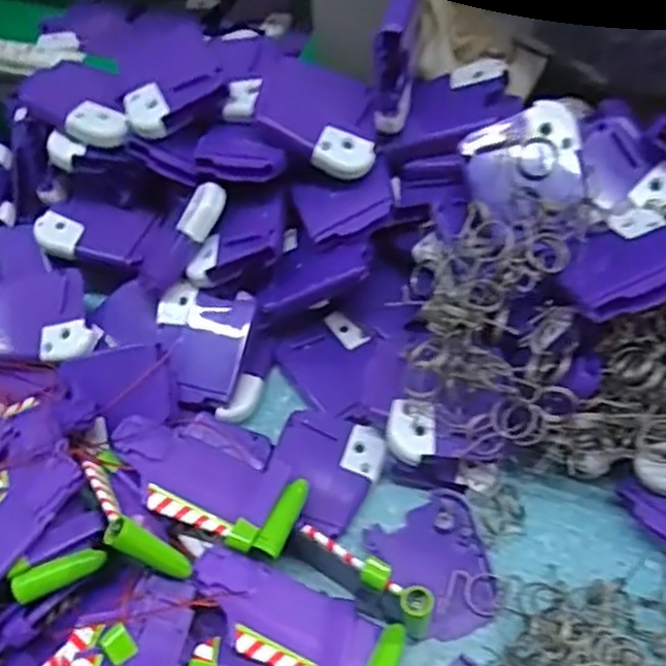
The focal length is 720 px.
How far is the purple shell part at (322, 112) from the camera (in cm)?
34.8
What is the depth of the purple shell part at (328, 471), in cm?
34.5
